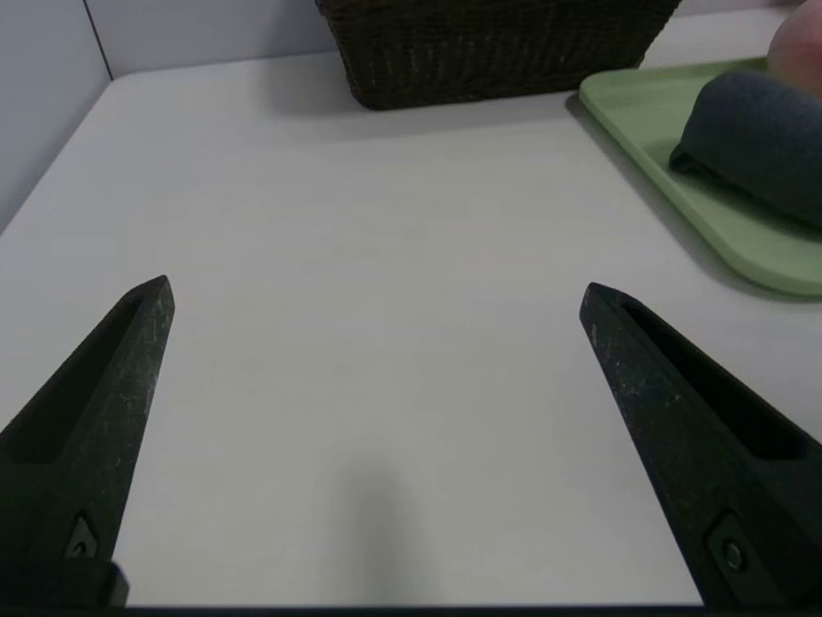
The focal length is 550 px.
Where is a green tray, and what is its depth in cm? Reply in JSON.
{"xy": [796, 262], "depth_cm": 27.5}
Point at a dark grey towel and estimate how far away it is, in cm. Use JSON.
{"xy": [792, 148], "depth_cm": 28.2}
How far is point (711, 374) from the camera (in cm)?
8.9
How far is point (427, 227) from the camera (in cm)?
33.1
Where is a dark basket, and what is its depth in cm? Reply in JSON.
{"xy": [434, 52], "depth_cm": 41.2}
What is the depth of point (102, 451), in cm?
8.4
